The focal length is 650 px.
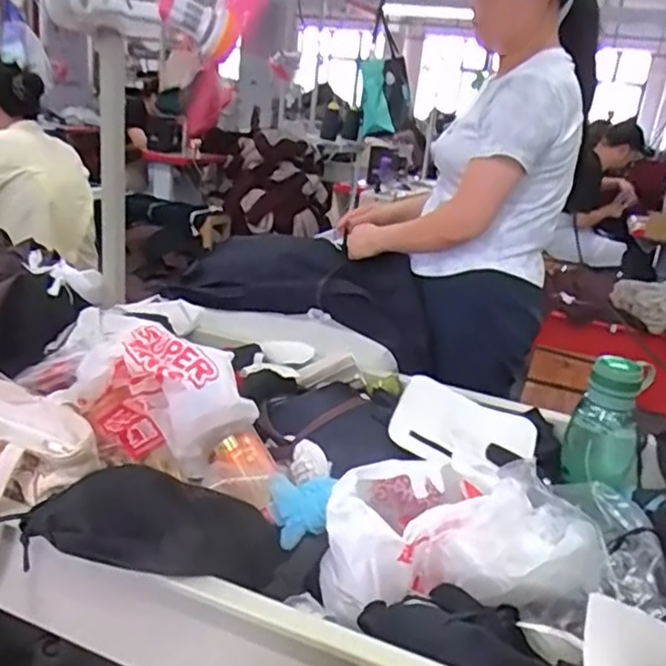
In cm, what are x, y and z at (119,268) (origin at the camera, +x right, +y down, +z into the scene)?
(-42.5, -12.8, 128.4)

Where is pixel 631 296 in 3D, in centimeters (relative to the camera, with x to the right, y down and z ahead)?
(123.0, -15.1, 266.0)

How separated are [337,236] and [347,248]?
11.8 cm

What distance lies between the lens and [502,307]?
1.328 metres

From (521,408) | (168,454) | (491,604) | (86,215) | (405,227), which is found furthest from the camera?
(86,215)

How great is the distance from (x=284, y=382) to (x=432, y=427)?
0.811ft

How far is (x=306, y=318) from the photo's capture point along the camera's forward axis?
4.270 ft

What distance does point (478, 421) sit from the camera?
94.8cm

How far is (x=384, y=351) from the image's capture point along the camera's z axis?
1203 millimetres

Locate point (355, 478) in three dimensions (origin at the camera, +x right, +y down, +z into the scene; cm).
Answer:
(2.5, 16.7, 74.1)

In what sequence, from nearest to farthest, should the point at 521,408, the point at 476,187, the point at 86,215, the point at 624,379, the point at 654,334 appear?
the point at 624,379, the point at 521,408, the point at 476,187, the point at 86,215, the point at 654,334

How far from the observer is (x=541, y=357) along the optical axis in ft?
6.730

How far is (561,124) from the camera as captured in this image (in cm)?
111.2

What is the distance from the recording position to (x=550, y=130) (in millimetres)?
1104

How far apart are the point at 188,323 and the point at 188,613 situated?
0.660 m

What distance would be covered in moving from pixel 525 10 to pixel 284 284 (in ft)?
2.262

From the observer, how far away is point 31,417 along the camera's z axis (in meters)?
0.673

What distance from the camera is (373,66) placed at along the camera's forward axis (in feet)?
6.254

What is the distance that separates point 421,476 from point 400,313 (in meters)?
0.603

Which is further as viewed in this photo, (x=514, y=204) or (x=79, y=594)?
(x=514, y=204)

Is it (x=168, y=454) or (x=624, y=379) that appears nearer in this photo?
(x=168, y=454)

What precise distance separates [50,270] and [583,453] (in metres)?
0.959

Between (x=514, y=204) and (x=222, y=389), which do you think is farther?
(x=514, y=204)
